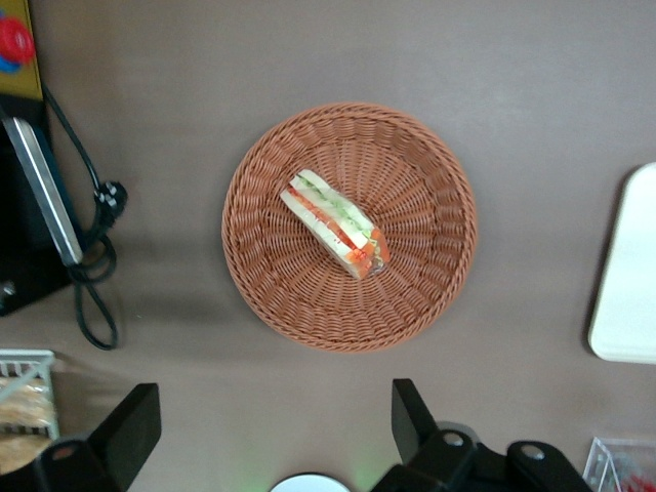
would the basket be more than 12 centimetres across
Yes.
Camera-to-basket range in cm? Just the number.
51.1
